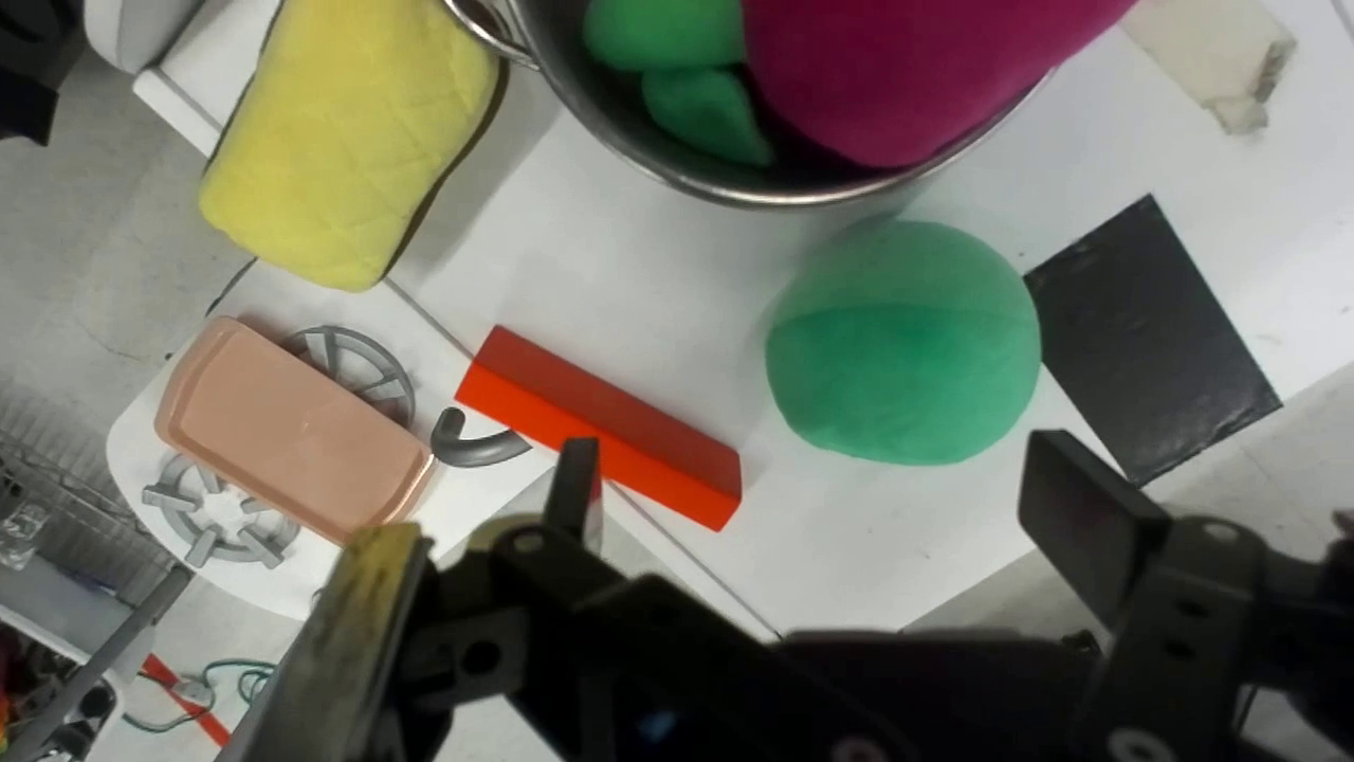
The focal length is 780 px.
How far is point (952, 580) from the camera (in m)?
0.272
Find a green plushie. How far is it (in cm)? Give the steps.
Position in the image: (904, 329)
Edge pixels: (774, 323), (1040, 361)
Apparent size = sqrt((1040 - 774)**2 + (361 - 323)**2) = 269 px
Actual size ~ 6.5 cm
Distance = focal length * actual size / apparent size = 780 * 6.5 / 269 = 18.8 cm
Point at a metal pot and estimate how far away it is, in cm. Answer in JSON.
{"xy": [716, 181], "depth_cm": 17.1}
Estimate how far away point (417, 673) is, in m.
0.101
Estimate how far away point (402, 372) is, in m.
0.672
